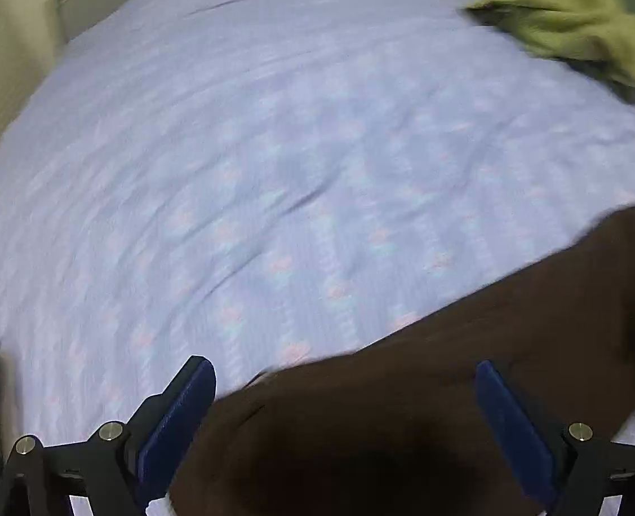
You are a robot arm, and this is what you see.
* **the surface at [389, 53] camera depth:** 47.9 cm
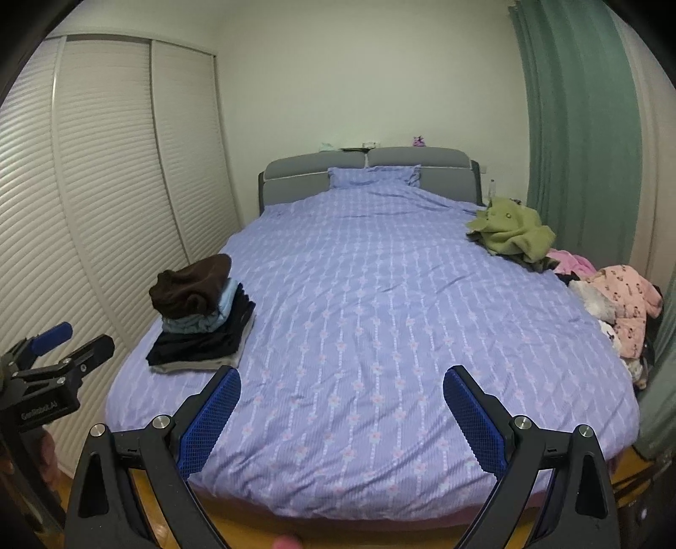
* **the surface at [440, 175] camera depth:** 180.7 cm
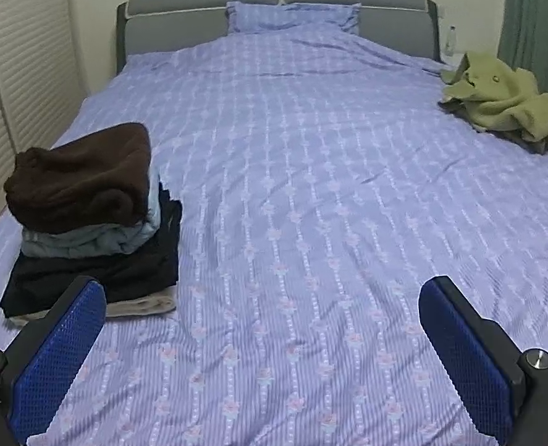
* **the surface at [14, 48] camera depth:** 145.6 cm
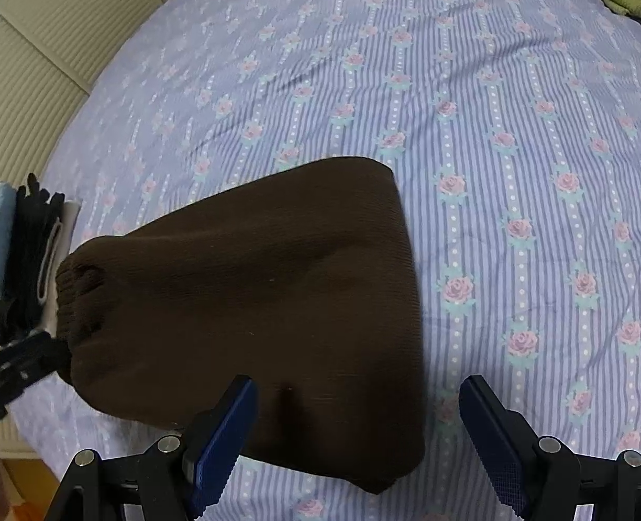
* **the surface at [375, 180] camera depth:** 18.6 cm
